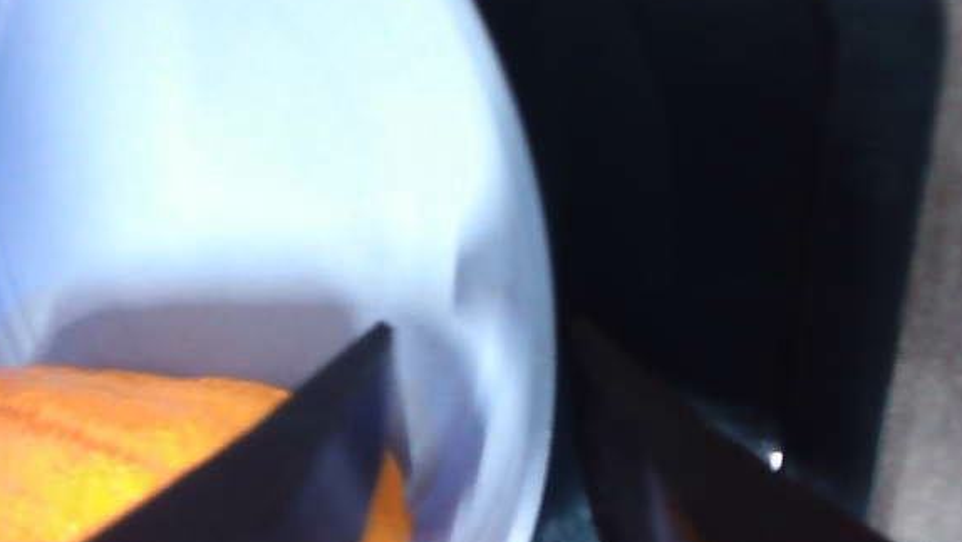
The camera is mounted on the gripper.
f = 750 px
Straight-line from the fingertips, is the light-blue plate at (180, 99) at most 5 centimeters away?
nope
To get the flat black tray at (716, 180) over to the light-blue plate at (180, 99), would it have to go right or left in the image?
left
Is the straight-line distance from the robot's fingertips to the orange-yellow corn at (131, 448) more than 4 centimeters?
yep
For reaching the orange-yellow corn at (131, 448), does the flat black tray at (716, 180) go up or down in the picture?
down
